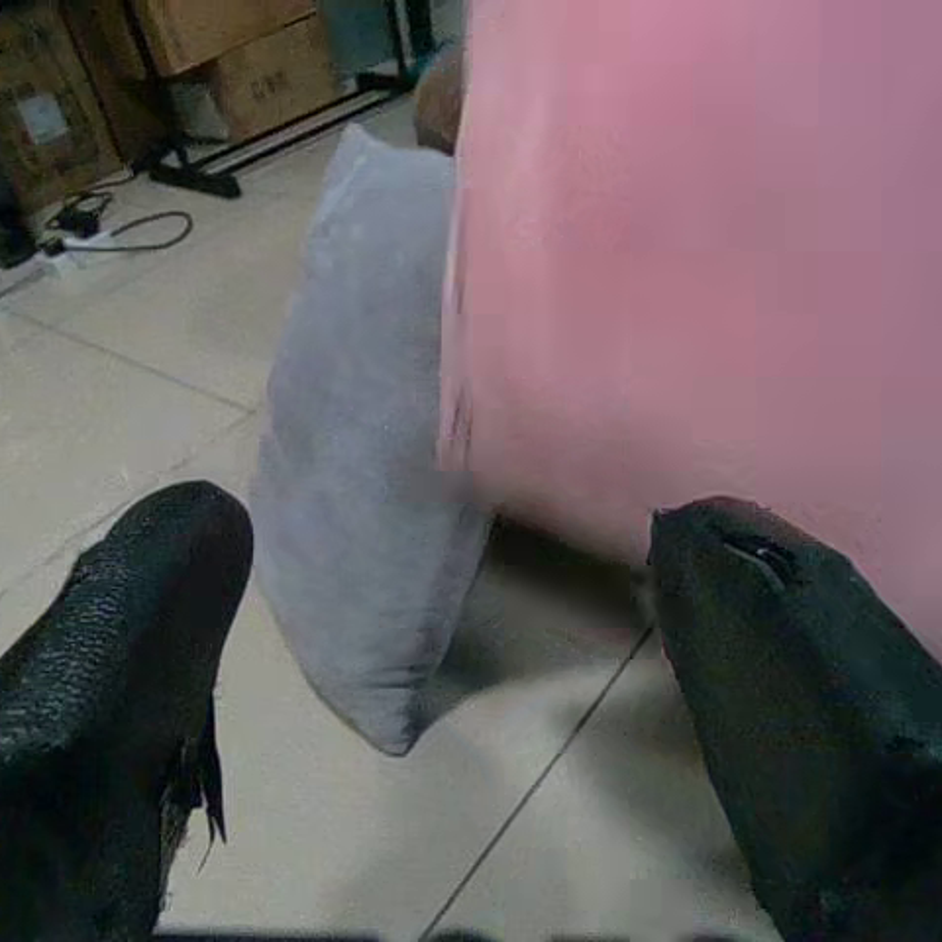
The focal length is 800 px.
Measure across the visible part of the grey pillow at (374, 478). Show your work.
Actual size ~ 40.6 cm
Edges: (337, 709), (428, 152)
Size in pixels = sqrt((428 - 337)**2 + (709 - 152)**2) = 564 px
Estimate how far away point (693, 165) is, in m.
0.251
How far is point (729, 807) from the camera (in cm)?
8.3
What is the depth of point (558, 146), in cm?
28.1
